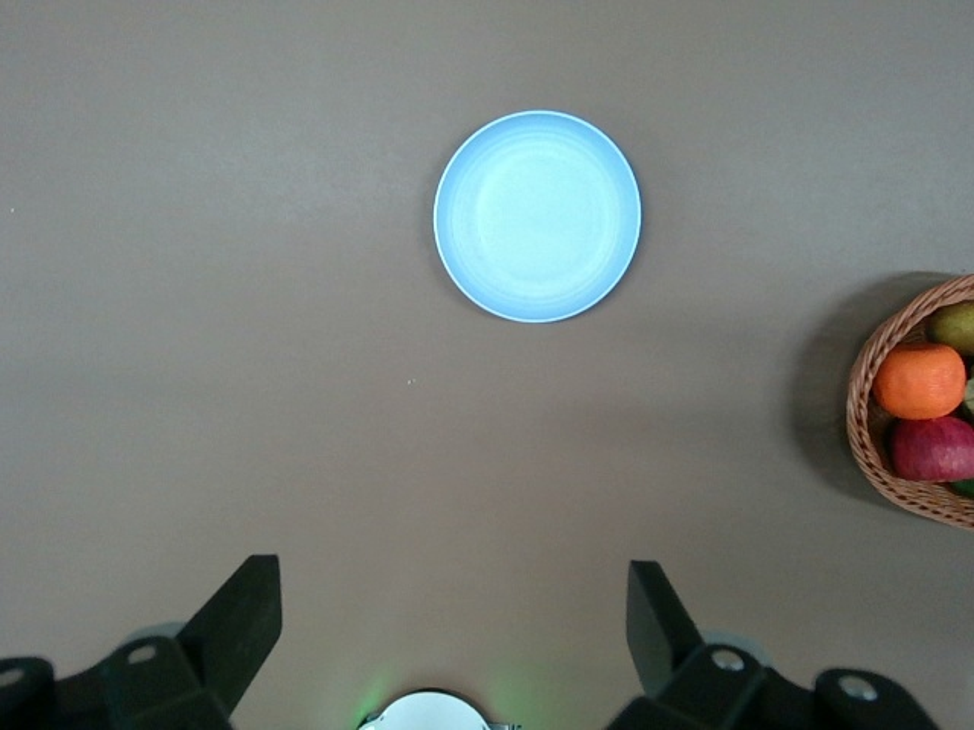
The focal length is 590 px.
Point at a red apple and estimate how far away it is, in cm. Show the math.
Pixel: (932, 449)
Edge pixels: (932, 420), (932, 479)
Size in pixels = 479 - 420 = 59 px
Actual size ≈ 5.5 cm
Depth = focal length * actual size / size in pixels = 590 * 5.5 / 59 = 55.0 cm
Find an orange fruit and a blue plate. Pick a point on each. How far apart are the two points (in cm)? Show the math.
Orange fruit: at (921, 379), depth ≈ 52.8 cm
Blue plate: at (536, 212), depth ≈ 58.6 cm
Offset in the image plane ≈ 38.2 cm
Depth offset = 58.6 - 52.8 = 5.8 cm
Distance = sqrt(offset in the image plane^2 + depth offset^2) = sqrt(38.2^2 + 5.8^2) = 38.6 cm
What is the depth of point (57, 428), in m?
0.669
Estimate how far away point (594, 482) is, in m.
0.651
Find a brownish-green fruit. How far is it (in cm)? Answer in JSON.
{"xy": [951, 323], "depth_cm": 54.1}
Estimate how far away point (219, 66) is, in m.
0.574
